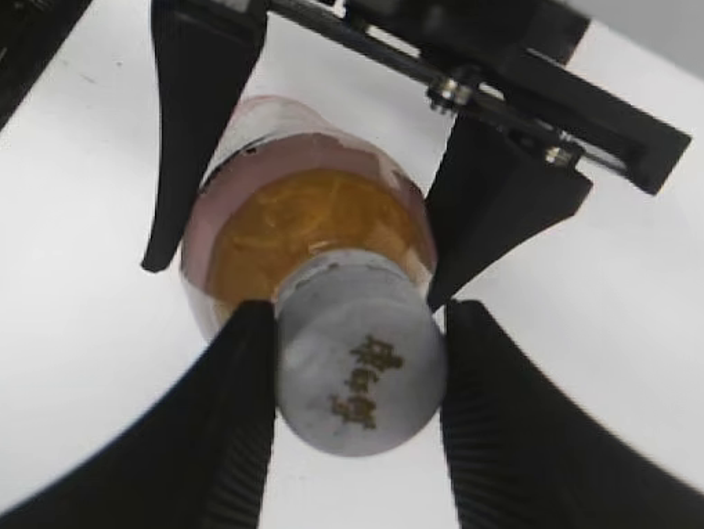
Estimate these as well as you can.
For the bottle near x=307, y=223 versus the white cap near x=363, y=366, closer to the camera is the white cap.
